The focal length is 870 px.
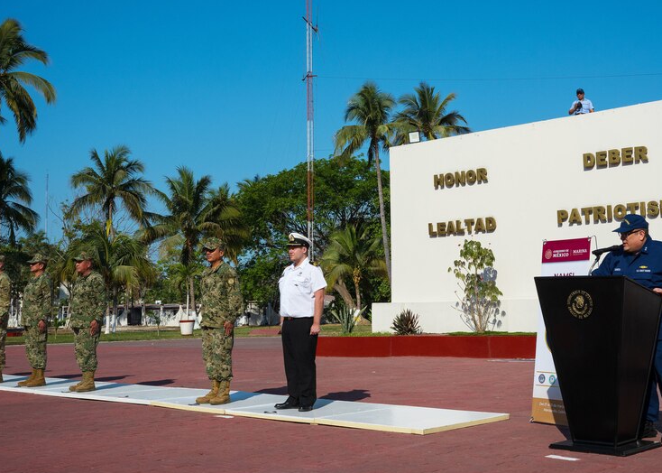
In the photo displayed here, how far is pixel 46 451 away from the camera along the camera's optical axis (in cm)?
761

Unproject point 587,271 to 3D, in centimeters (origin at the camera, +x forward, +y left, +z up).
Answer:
(818, -241, -33)

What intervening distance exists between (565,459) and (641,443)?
760 mm

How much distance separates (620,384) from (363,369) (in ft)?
33.8

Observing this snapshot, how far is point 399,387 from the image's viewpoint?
12743 millimetres

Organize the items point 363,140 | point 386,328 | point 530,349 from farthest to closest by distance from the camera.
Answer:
1. point 363,140
2. point 386,328
3. point 530,349

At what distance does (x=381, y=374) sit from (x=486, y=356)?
3926mm

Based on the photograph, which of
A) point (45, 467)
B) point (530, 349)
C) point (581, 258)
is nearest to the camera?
point (45, 467)

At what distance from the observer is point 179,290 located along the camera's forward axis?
2084 inches

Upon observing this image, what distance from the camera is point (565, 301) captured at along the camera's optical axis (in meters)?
6.77

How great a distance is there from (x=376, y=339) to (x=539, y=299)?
43.6 feet

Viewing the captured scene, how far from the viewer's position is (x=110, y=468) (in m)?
6.71

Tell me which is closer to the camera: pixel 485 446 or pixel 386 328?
pixel 485 446

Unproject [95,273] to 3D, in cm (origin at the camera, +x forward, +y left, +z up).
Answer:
(1241, 331, -51)

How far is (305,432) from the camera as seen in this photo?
8.37 m

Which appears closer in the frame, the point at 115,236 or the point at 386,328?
the point at 386,328

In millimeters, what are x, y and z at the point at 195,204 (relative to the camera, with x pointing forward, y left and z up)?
(50185, 7761, 1842)

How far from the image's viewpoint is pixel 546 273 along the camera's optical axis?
855 cm

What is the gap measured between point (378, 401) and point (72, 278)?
37489 millimetres

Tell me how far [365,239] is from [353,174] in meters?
9.61

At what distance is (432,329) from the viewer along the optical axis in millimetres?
21690

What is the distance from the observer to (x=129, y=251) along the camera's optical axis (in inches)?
1969
